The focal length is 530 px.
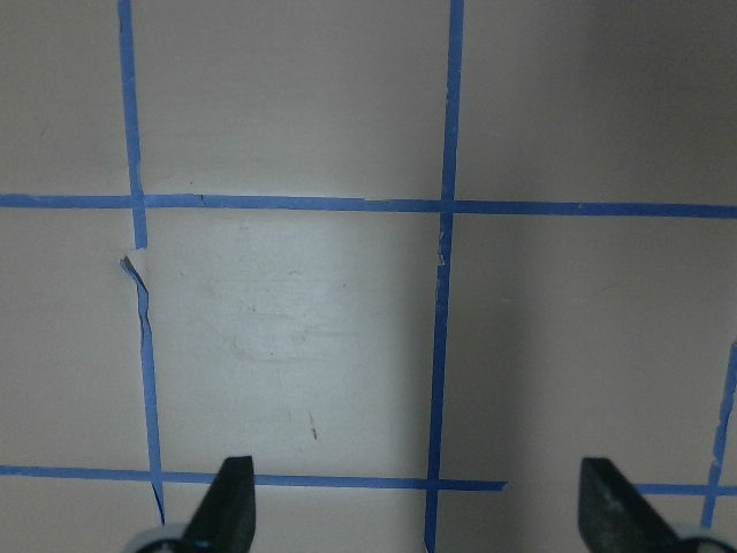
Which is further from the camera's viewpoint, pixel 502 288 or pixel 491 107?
pixel 502 288

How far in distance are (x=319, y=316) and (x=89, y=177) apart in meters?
0.210

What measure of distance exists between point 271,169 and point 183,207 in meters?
0.076

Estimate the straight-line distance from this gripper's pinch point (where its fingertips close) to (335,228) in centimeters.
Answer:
28.1

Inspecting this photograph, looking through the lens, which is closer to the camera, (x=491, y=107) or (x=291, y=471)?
(x=491, y=107)

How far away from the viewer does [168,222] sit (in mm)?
423

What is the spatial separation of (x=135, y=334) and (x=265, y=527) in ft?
0.676

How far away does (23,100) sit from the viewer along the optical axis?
0.405 meters

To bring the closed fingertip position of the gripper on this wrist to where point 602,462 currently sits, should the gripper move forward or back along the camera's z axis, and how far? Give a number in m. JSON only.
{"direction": "back", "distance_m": 0.022}

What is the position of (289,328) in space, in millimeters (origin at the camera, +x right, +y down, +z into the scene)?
(-67, 41, 439)

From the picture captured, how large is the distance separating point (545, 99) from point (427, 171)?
10.1 cm

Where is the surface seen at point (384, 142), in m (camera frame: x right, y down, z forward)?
(0.009, -0.104, 0.407)

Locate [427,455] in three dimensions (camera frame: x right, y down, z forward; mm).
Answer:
(48, 153, 461)

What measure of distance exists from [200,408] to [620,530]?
1.297 feet

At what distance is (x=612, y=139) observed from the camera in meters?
0.403

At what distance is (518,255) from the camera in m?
0.423

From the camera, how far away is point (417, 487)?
1.532ft

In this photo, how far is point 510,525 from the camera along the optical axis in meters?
0.474

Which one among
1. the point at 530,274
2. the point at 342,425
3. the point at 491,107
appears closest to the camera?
the point at 491,107

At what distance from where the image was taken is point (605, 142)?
0.404 meters

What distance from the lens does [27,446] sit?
1.529 ft

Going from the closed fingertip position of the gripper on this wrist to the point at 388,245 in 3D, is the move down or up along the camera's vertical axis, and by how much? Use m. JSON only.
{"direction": "up", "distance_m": 0.083}

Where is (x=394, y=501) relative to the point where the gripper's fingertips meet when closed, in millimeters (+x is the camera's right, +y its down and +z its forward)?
(8, 139, 310)

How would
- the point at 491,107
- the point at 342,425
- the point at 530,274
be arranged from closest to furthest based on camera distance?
1. the point at 491,107
2. the point at 530,274
3. the point at 342,425

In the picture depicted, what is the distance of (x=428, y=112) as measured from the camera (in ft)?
1.317

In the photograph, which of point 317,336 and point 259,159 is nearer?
point 259,159

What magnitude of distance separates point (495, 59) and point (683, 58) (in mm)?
137
